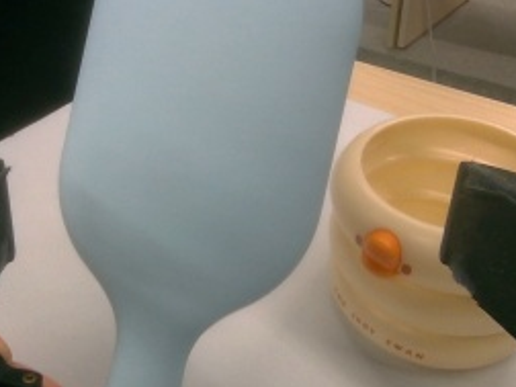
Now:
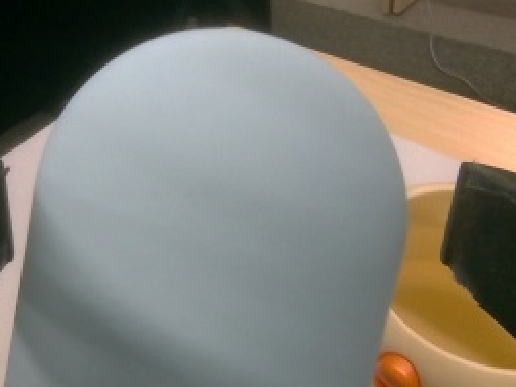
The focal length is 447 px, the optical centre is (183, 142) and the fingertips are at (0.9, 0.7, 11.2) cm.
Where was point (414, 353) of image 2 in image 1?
[397, 226]
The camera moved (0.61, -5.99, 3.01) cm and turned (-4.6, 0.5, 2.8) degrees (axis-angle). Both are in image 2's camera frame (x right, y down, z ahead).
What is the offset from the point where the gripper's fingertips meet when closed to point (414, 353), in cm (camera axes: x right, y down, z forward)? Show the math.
Same point in image 1: (397, 226)
Lens distortion: small
Without the rotation = (397, 226) rotated by (4.6, -0.5, -2.8) degrees = (393, 179)
Shift in y = 179 - 353 = -174 px
Pixels from centre = 179 - 142 = 37 px
Depth = (focal length * move down - pixels from centre * move ahead) / shift = (447 * (-5.99) - 37 * 3.01) / (-174) = (-2677.53 - 111.37) / (-174) = -2788.9 / (-174) = 16.0 cm
Right of the camera = (x - centre x) * depth / focal length = (414 - 183) * 16.0 / 447 = 8.3 cm
Down from the camera = (y - centre y) * depth / focal length = (353 - 142) * 16.0 / 447 = 7.6 cm
Offset = (right, down, depth) - fingertips = (8.3, 7.6, 16.0) - (0.9, 0.7, 11.2) = (7.4, 6.9, 4.8) cm
Would the fingertips close on that exact spot? no
